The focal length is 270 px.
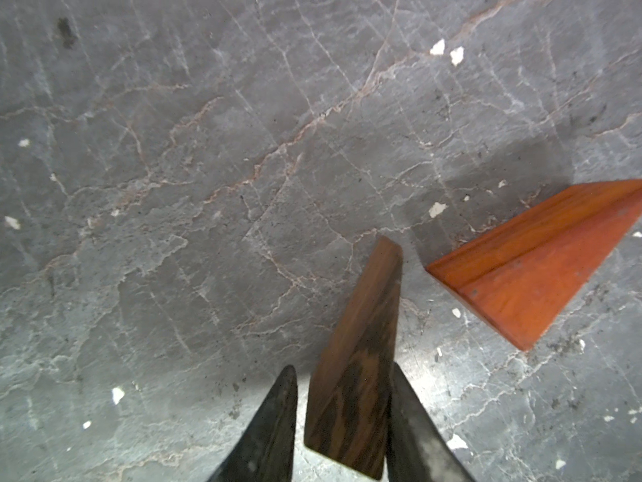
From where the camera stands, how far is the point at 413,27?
0.088 metres

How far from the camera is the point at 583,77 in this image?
0.088 meters

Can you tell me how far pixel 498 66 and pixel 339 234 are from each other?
80 millimetres

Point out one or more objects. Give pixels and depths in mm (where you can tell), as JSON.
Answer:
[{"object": "orange-brown wedge", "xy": [539, 268], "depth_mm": 72}, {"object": "dark brown wedge", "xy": [355, 355]}]

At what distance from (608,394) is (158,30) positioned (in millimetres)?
211

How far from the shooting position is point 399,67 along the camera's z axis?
0.296 ft

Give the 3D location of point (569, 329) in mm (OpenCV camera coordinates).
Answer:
(97, 32, 99)

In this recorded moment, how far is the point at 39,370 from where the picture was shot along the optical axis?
0.359 ft

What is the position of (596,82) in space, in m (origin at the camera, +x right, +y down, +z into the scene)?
(0.100, -0.053, 0.088)

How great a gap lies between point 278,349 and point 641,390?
0.480ft

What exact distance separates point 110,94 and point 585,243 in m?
0.156

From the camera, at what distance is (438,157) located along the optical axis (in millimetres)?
93

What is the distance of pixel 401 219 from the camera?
0.317 feet

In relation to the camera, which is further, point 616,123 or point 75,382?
point 75,382

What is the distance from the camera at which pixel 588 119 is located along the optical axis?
0.293 feet

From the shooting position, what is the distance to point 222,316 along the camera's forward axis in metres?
0.104
